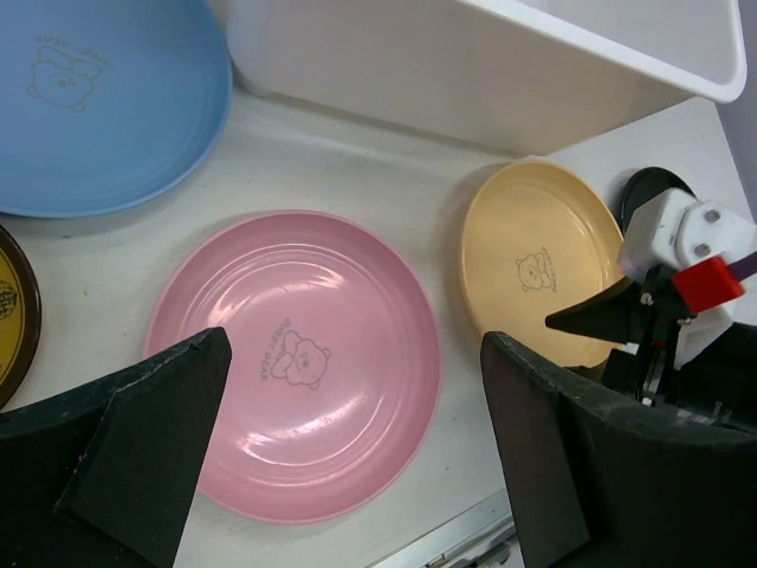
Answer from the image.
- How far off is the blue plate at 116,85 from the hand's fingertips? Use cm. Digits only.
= 25.9
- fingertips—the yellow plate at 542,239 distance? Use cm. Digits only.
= 33.6
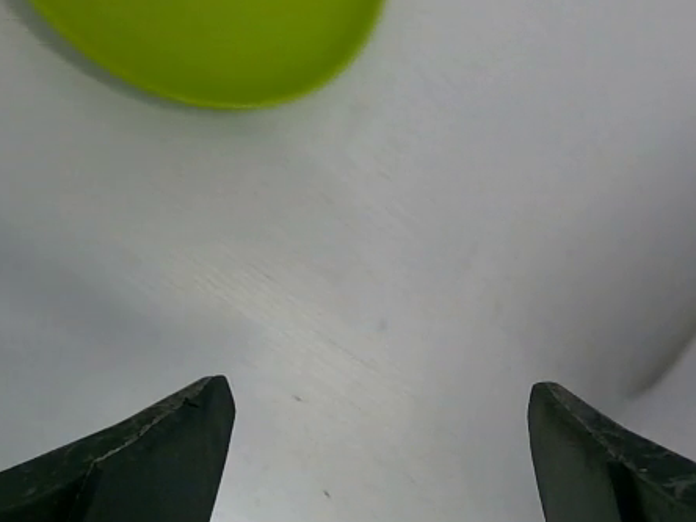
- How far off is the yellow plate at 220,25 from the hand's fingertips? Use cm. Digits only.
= 17.5
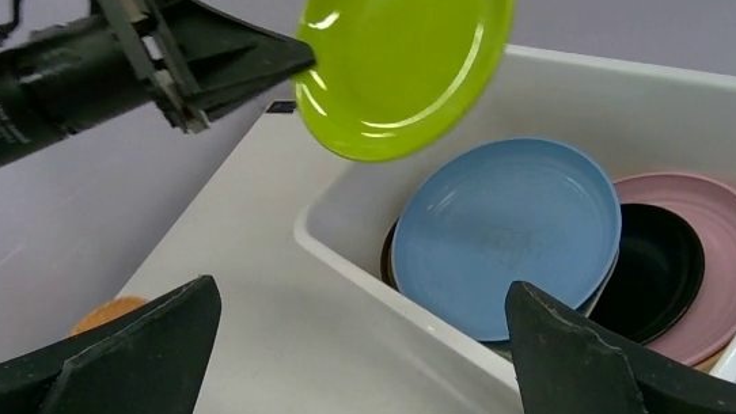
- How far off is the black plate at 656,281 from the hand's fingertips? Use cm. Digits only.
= 33.8
